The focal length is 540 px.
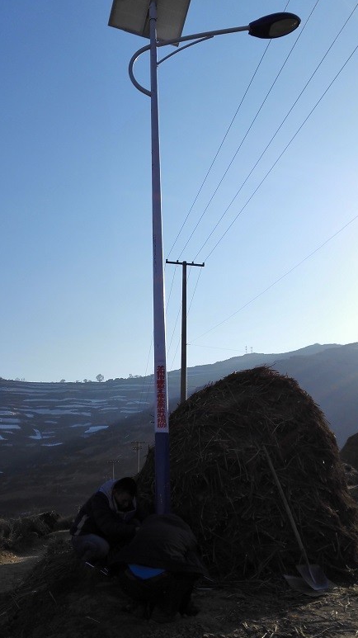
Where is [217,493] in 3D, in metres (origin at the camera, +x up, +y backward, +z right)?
(-2.13, -6.59, 0.47)

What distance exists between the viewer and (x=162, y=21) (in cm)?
784

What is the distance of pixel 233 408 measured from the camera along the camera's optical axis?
7434mm

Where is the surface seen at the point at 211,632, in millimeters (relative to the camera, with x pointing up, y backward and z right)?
(-2653, -4570, 276)

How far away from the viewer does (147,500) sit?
7089mm

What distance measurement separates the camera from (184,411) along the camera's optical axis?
8.19 m

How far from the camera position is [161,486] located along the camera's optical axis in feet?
21.0

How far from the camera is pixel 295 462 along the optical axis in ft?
22.9

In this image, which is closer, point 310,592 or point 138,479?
point 310,592

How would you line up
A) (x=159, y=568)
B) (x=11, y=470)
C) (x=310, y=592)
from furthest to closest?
(x=11, y=470), (x=310, y=592), (x=159, y=568)

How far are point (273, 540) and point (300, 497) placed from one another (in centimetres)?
66

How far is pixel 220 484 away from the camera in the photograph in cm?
660

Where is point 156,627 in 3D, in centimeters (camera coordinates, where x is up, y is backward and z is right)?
(-266, -466, -20)

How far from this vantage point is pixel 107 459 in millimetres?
63294

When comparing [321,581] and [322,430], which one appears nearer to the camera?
[321,581]

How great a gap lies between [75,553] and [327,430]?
3780 mm

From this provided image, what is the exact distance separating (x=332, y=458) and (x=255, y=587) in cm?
217

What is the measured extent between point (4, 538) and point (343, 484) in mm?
14699

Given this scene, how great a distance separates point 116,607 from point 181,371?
789 inches

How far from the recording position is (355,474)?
25904 mm

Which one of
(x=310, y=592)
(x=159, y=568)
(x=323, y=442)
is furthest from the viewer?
(x=323, y=442)

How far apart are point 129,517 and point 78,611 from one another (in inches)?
44.6

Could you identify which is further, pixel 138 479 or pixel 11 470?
pixel 11 470
